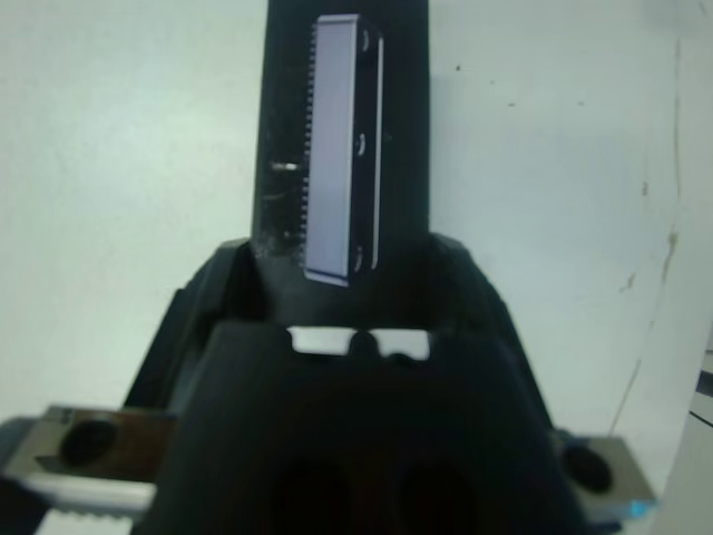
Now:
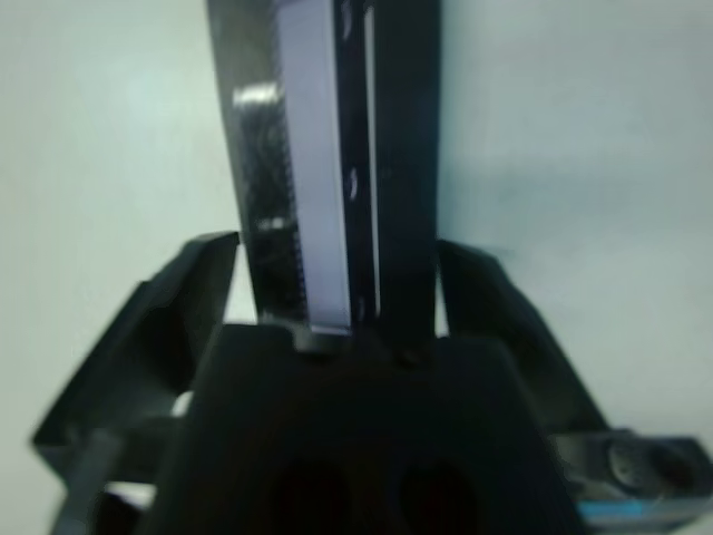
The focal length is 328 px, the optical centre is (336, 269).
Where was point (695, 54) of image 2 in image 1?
[563, 141]
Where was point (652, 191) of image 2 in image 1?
[537, 226]
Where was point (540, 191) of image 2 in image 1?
[467, 219]
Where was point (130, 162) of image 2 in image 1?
[175, 165]
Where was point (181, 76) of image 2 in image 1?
[229, 111]
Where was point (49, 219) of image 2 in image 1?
[90, 201]
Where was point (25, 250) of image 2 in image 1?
[57, 225]
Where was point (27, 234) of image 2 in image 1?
[64, 212]
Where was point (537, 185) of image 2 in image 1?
[465, 215]
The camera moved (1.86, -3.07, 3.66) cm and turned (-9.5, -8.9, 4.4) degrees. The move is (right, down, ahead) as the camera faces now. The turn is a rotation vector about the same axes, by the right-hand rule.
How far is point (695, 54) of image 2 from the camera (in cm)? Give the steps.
Same point in image 1: (563, 141)
Lens distortion: too large to triangulate
Depth by eye: about 9.5 cm
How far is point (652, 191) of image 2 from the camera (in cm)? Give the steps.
Same point in image 1: (537, 226)
Lens distortion: small
Corrected for the turn = (537, 226) rotated by (9.5, 8.9, -4.4) degrees = (620, 139)
Disparity in y = 139 - 191 = -52 px
Pixels from centre = 139 - 269 = -130 px
Depth = (focal length * move down - pixels from centre * move ahead) / disparity = (328 * (-3.07) - (-130) * 3.66) / (-52) = (-1006.96 - (-475.8)) / (-52) = -531.16 / (-52) = 10.2 cm
